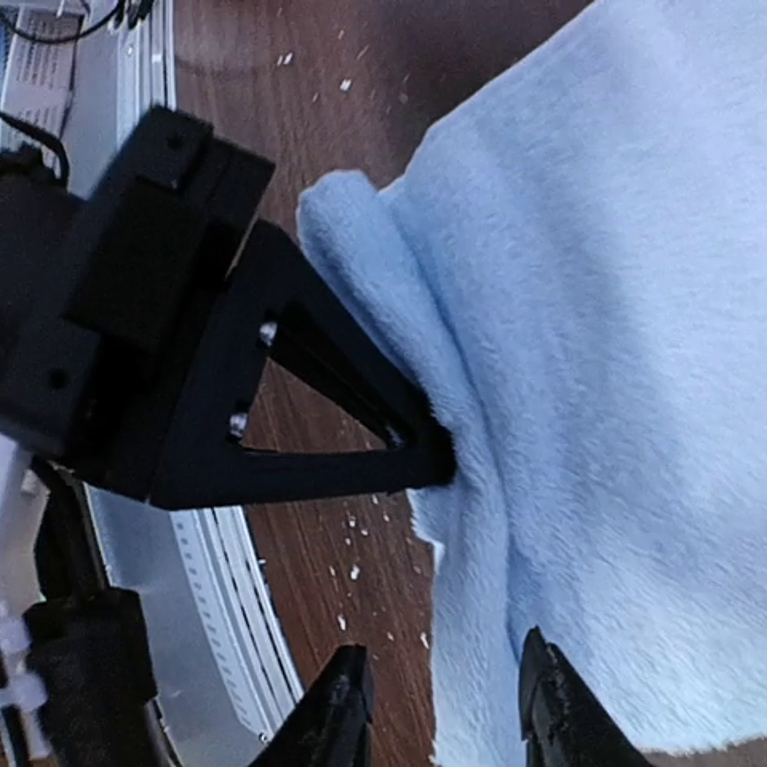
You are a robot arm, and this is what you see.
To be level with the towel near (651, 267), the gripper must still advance 1.7 inches.
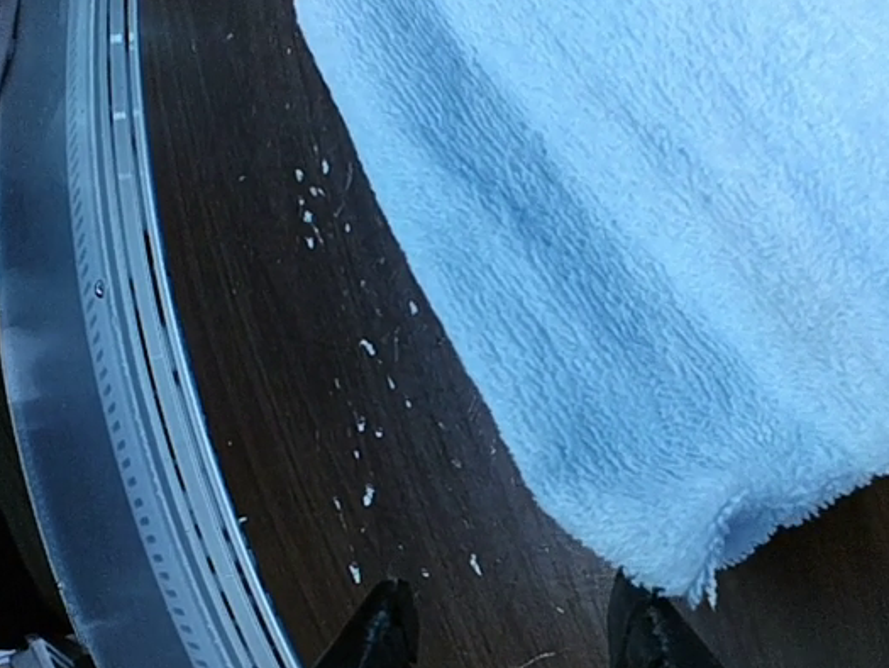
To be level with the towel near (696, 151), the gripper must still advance 1.5 inches.
